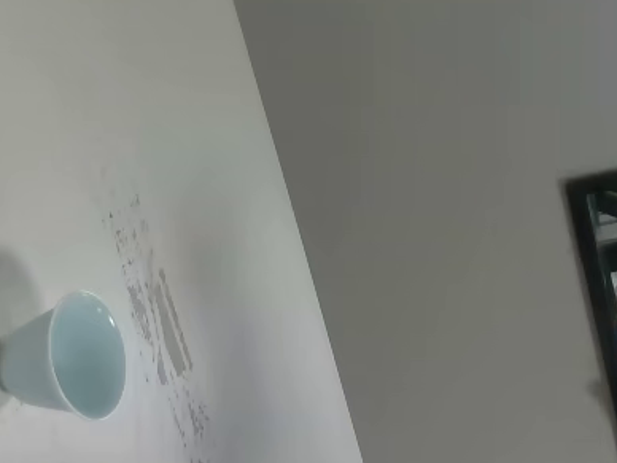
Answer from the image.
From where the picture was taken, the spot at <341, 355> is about 36.9 inches away.
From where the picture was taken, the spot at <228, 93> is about 28.9 inches away.
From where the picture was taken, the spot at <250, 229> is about 28.4 inches away.
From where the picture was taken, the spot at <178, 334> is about 22.9 inches away.
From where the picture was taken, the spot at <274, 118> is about 34.8 inches away.
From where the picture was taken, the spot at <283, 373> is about 28.6 inches away.
